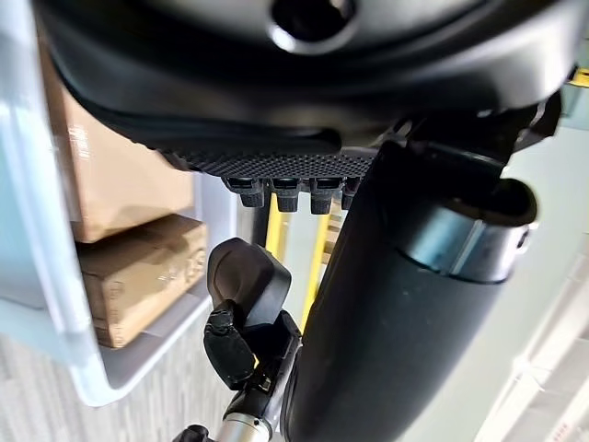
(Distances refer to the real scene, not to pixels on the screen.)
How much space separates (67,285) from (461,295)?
16.15 inches

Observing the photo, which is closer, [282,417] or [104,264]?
[282,417]

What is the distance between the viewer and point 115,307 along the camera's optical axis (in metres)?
0.425

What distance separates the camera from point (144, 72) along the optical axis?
48mm

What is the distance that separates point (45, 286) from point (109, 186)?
156 mm

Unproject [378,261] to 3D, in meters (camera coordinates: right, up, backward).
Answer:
(0.017, -0.007, -0.067)

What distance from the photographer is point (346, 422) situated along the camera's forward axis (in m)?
0.093

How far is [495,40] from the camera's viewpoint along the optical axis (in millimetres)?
37

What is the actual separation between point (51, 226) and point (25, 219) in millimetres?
36

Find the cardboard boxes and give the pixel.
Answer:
(120, 184)

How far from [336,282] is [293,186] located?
0.237ft

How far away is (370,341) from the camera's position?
2.98 inches

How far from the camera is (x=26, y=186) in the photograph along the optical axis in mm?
284

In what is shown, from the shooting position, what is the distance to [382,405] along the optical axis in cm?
8.6

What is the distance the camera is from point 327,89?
0.151 feet

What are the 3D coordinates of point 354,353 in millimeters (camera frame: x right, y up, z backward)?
(13, -34, -79)

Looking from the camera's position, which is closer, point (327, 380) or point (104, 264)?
point (327, 380)

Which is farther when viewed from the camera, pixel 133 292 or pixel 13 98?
pixel 133 292
